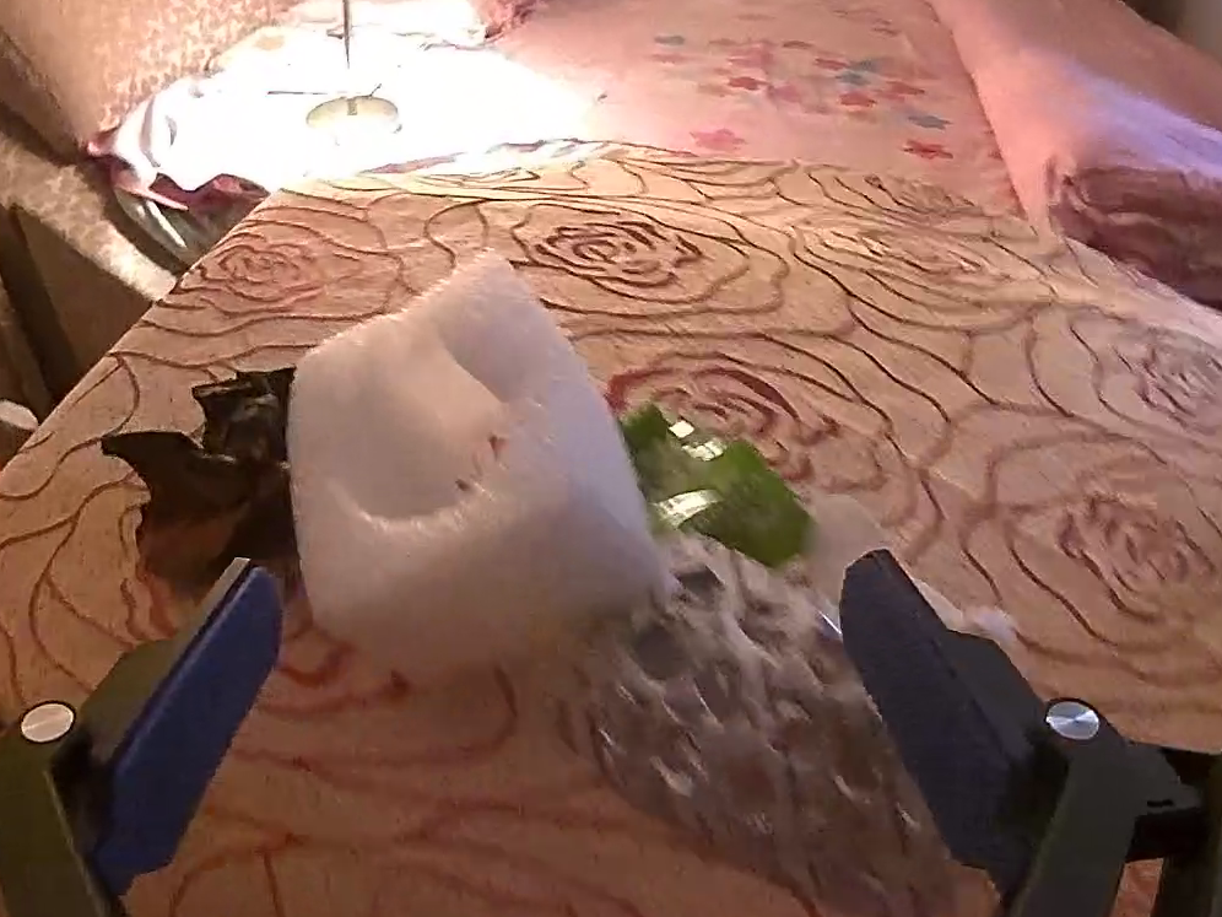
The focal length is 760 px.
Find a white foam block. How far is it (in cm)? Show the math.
Position in the image: (459, 492)
Opposite edges: (296, 539), (610, 412)
Apparent size = √((610 − 296)² + (539 − 412)²) = 339 px
True size ≈ 6.5 cm
Distance = focal length × true size / apparent size = 760 × 6.5 / 339 = 14.6 cm
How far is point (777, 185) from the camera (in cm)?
37.9
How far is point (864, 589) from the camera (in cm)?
10.0
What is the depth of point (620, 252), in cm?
29.3
